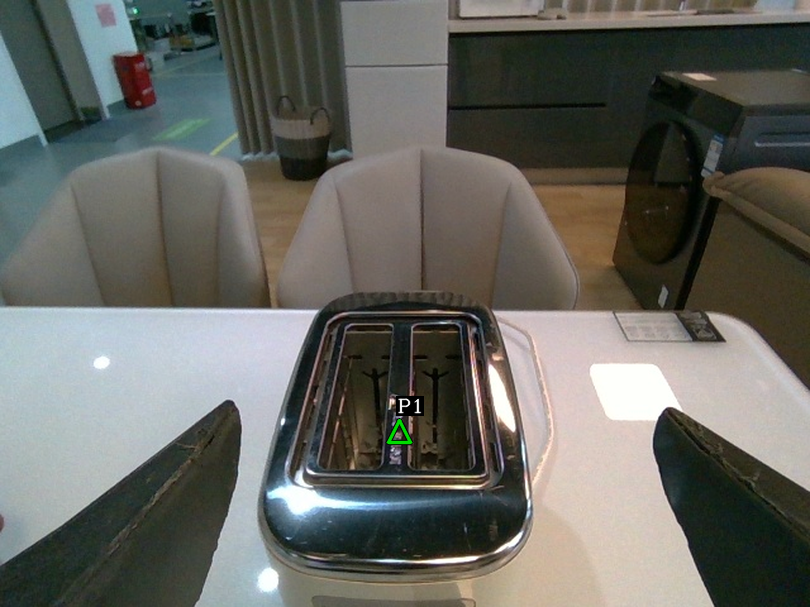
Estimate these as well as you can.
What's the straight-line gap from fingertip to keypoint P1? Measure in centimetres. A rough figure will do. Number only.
22

